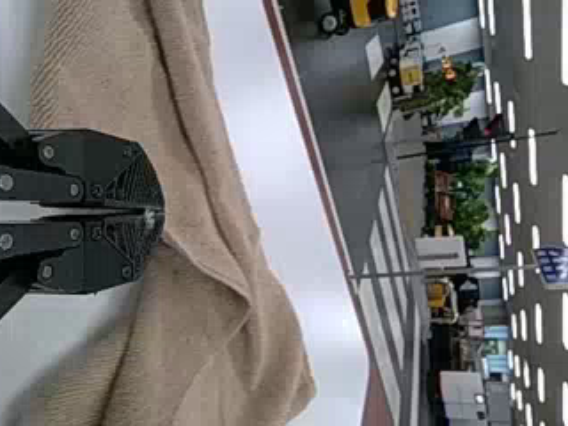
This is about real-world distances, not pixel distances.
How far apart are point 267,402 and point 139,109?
274 millimetres

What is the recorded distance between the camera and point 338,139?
13.219 ft

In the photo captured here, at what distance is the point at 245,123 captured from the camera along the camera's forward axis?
0.452m

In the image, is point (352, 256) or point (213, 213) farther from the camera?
point (352, 256)

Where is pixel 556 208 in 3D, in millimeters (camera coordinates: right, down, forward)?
(4922, -80, 6768)

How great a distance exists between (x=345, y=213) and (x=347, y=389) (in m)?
3.310

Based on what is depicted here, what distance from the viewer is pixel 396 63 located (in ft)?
28.669

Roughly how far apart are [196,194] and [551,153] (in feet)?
26.418

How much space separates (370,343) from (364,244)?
3.601ft

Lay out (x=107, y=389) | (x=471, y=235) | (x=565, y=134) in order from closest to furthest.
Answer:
(x=107, y=389), (x=565, y=134), (x=471, y=235)

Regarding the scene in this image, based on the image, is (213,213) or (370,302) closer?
(213,213)

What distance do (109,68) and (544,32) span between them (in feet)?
25.840

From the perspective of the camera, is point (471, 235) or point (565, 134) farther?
point (471, 235)

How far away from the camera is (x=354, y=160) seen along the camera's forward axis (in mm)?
4515

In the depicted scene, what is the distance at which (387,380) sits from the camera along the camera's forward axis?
469.7cm

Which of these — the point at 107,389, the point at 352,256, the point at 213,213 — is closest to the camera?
the point at 107,389

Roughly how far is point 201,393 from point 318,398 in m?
0.285

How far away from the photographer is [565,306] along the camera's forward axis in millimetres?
6799

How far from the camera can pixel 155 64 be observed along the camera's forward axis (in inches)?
11.42

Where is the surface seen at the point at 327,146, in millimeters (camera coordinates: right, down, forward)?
(412, -630, 3629)

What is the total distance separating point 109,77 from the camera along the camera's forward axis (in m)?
0.258

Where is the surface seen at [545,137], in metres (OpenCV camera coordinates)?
(4.808, -1.387, 6.879)

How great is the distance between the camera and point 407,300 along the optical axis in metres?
6.854
